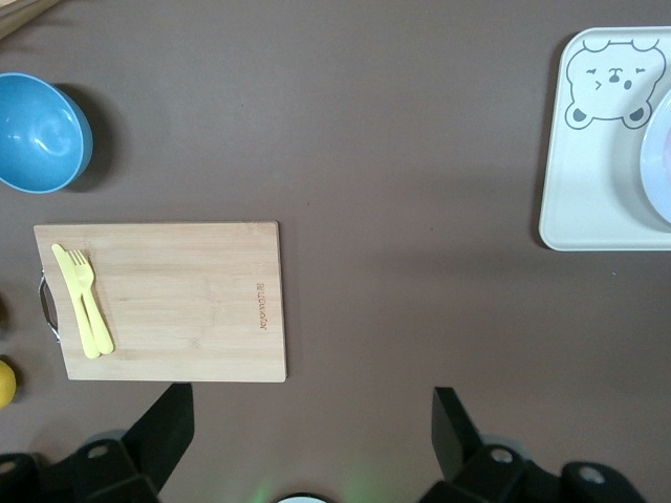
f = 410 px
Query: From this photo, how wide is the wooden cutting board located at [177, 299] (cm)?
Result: 32.6 cm
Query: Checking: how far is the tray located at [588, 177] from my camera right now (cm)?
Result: 51.8 cm
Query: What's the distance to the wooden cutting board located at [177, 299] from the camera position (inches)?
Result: 22.3 in
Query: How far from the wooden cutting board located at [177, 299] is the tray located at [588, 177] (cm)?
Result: 57.2 cm
